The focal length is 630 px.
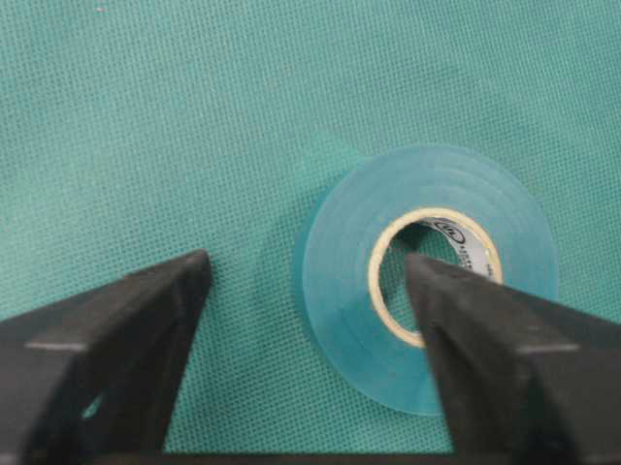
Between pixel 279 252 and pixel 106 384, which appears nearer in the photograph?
pixel 106 384

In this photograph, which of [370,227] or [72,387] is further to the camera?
[370,227]

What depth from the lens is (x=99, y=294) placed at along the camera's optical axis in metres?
0.111

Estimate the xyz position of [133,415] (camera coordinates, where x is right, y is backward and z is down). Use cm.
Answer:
(-3.3, -11.9, 3.3)

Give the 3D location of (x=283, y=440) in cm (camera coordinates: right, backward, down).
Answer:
(-0.6, -17.0, 5.4)

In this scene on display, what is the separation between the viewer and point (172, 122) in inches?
6.44

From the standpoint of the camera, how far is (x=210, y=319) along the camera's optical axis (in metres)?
0.165

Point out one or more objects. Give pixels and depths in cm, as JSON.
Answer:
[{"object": "teal roll", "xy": [354, 262], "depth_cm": 14.9}]

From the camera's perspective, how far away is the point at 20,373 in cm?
8.1

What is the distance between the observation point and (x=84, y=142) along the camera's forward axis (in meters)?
0.159

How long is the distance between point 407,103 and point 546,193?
5.1 centimetres

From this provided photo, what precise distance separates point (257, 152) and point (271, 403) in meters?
0.068

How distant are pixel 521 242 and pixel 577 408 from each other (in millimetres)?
87

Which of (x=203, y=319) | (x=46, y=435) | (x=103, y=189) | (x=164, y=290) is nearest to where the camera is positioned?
(x=46, y=435)

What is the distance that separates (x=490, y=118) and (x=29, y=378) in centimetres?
14.5

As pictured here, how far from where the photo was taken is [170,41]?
0.163 metres

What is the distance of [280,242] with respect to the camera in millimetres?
169

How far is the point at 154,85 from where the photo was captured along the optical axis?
0.533 feet
